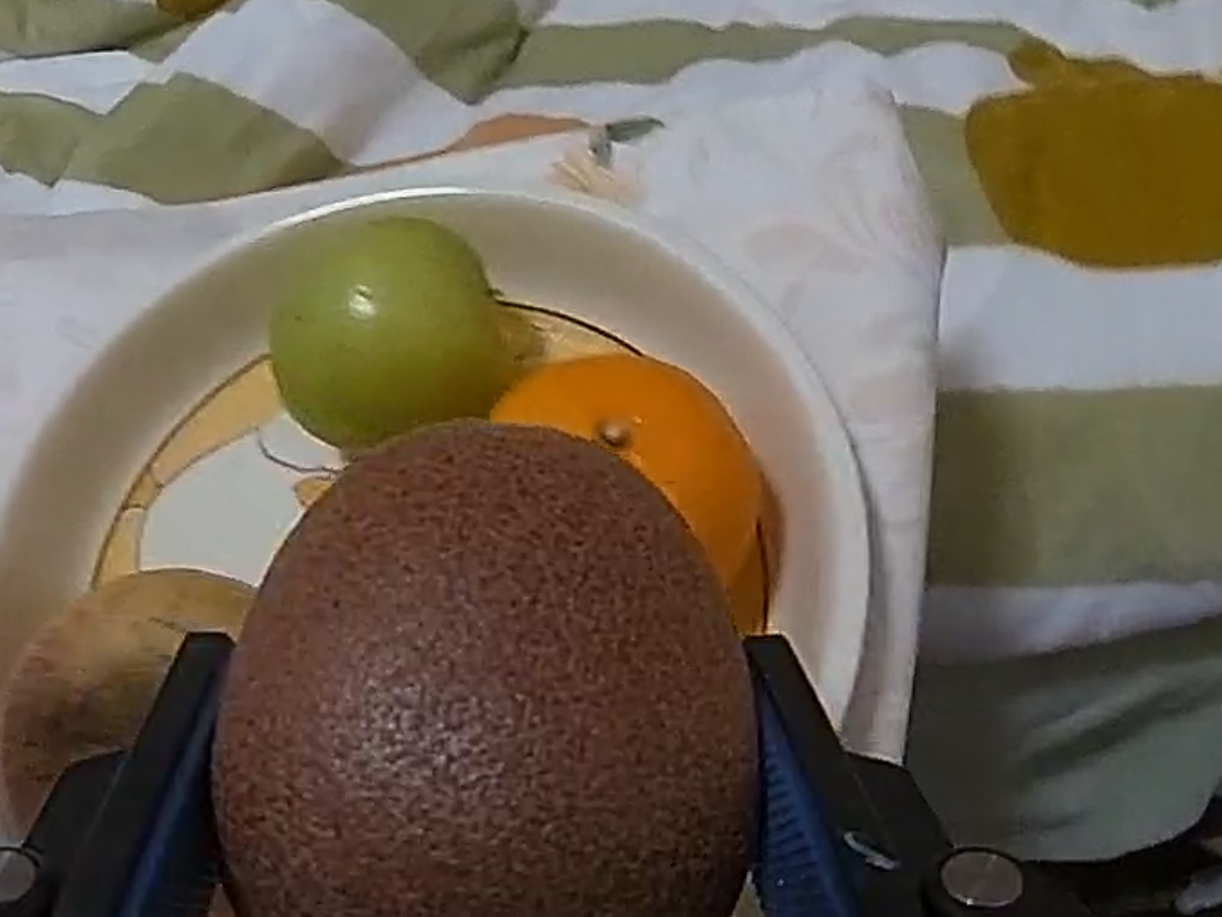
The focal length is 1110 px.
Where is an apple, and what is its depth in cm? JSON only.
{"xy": [389, 337], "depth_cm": 23.3}
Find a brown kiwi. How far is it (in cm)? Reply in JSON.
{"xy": [490, 713], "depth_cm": 8.9}
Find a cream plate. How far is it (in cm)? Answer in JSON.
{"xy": [169, 460], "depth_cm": 27.9}
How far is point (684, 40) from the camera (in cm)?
59.1
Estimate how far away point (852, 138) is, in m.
0.280
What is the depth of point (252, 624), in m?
0.104
